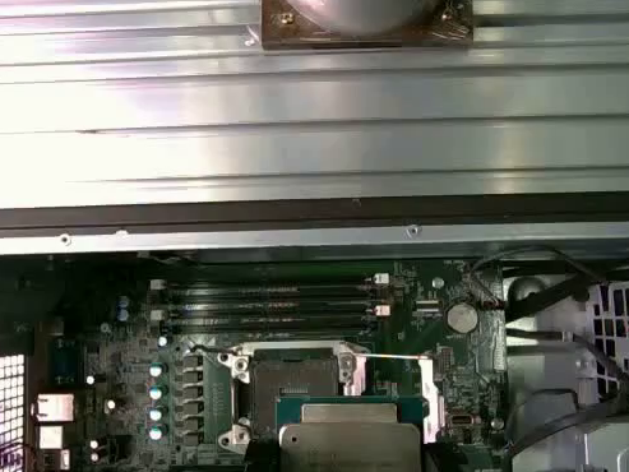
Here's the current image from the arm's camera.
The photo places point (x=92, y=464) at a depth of 32.5cm.
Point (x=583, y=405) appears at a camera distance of 33.2cm.
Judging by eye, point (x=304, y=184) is 37.5cm from the camera.
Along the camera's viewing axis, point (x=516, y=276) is 35.7cm out.
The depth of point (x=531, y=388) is 34.2cm.
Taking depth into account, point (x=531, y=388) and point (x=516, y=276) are 7.9cm apart.
